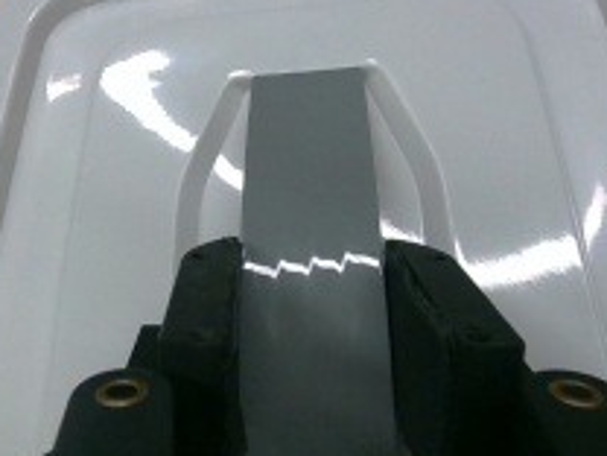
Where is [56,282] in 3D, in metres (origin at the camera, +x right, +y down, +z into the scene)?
(-0.065, 0.014, 0.162)

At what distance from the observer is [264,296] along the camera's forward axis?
107mm

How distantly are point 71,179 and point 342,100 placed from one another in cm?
8.2

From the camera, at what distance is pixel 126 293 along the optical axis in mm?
159

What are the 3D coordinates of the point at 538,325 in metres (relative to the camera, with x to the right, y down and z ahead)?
(0.048, 0.020, 0.133)

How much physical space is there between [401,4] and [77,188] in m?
0.108

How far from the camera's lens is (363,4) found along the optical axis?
191 millimetres

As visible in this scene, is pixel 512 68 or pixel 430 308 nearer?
pixel 430 308

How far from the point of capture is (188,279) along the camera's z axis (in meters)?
0.092

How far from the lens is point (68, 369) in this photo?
0.149 metres

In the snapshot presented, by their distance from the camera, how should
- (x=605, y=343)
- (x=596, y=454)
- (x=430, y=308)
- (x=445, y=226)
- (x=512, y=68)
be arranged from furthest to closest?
(x=512, y=68)
(x=445, y=226)
(x=605, y=343)
(x=430, y=308)
(x=596, y=454)

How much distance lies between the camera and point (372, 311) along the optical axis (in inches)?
3.98

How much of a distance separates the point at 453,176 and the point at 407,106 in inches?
0.97

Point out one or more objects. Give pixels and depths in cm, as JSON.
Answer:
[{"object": "unopened white bin lid", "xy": [80, 217], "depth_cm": 17.0}]

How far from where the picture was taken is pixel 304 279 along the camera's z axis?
0.108m

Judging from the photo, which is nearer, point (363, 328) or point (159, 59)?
point (363, 328)

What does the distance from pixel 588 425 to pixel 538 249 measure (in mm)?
85

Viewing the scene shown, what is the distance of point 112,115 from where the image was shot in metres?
0.183
